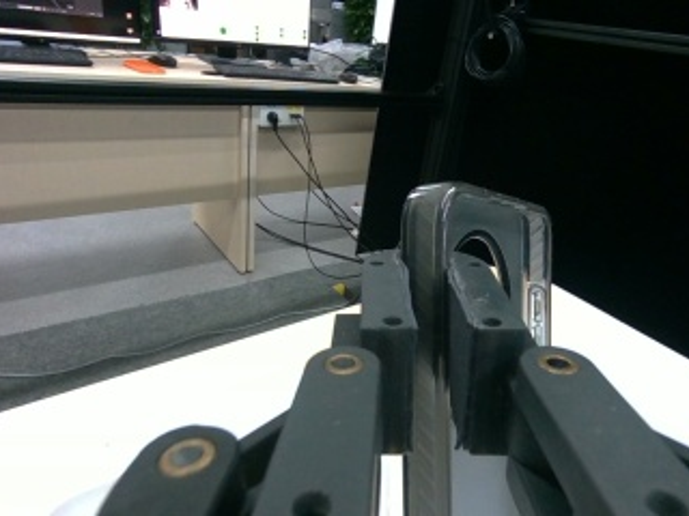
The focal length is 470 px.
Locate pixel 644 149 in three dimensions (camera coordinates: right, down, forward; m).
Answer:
(0.710, -0.257, 1.043)

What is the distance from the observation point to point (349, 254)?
2.098 meters

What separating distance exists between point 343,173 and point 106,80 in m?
1.000

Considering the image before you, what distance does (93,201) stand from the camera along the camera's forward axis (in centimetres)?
150.9

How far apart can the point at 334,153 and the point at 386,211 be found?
0.358 metres

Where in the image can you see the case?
(481, 213)

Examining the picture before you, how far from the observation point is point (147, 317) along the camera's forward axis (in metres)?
1.623

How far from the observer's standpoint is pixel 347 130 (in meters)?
1.810

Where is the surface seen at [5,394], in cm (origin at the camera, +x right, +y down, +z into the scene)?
(-88.5, 35.9, 129.4)

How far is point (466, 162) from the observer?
146.4 centimetres

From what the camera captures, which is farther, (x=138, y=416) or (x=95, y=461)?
(x=138, y=416)

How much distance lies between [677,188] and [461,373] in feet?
3.907

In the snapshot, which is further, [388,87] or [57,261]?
[57,261]

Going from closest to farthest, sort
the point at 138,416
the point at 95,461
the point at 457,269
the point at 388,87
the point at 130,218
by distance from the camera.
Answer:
the point at 457,269, the point at 95,461, the point at 138,416, the point at 388,87, the point at 130,218

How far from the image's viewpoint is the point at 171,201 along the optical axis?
64.16 inches

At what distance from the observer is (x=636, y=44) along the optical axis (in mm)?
1002

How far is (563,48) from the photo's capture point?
3.786 ft

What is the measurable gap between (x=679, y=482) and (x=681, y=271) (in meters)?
1.224
